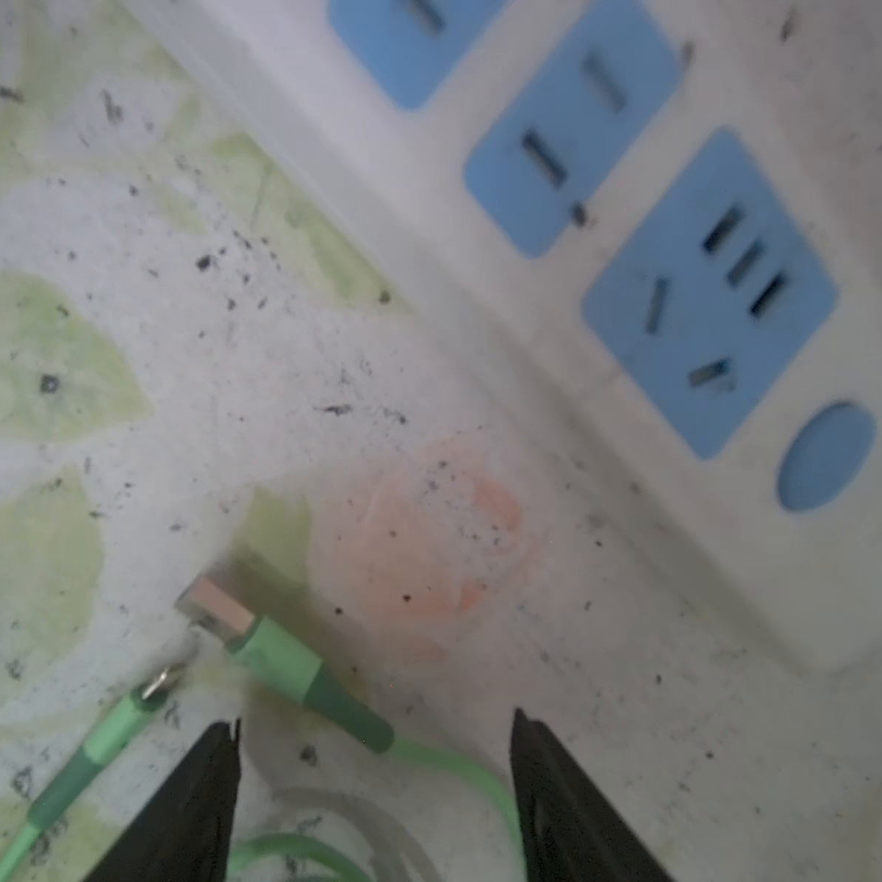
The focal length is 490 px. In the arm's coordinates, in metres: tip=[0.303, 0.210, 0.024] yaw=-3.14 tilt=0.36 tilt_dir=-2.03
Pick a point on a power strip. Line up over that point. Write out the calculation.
Power strip: pixel (545, 154)
Going straight down, the gripper lands at: (372, 708)
Offset right in the image ≈ 0.021 m
Offset up in the image ≈ 0.095 m
Image right, in the arm's axes = (cos(yaw), sin(yaw)) = (cos(-3.14), sin(-3.14)) = (-1.000, -0.002)
Image up, in the arm's axes = (-sin(yaw), cos(yaw)) = (0.002, -1.000)
Move = offset right × image right + offset up × image up = 0.021 × (-1.000, -0.002) + 0.095 × (0.002, -1.000) = (-0.021, -0.095) m
Goal = tip + move = (0.303, 0.210) + (-0.021, -0.095) = (0.282, 0.115) m
Distance to move = √((-0.021)² + (-0.095)²) = 0.097 m
Lined up to begin with (within 0.02 m)? 0.097 ≥ 0.02, so no
